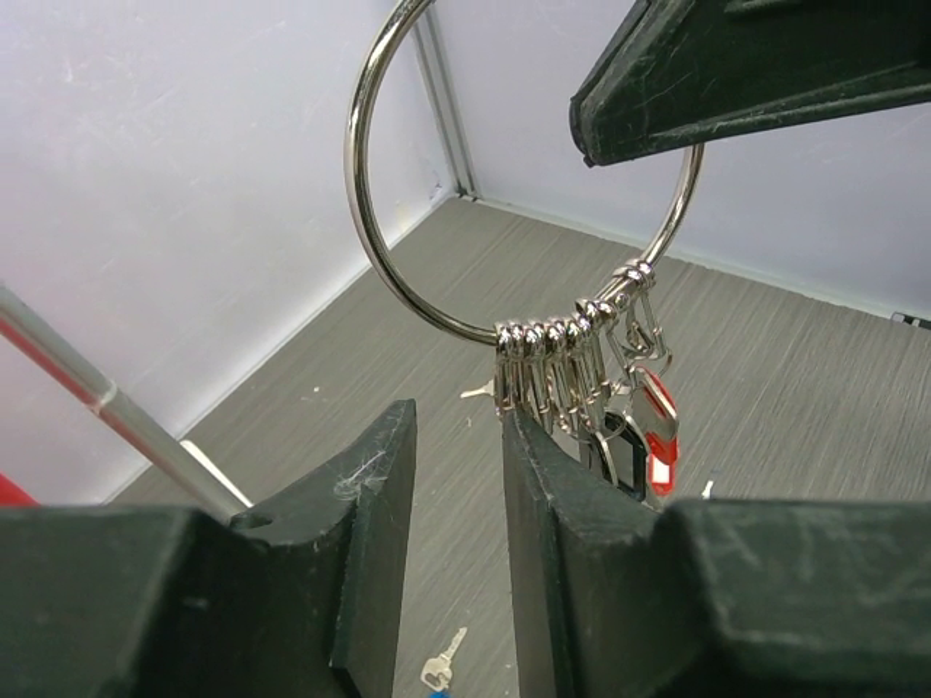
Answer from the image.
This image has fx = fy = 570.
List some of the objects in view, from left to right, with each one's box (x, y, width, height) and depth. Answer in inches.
1. silver metal pole: [0, 284, 252, 238]; 13.1 in
2. silver metal pole: [413, 6, 67, 193]; 31.5 in
3. silver key: [420, 628, 47, 64]; 18.1 in

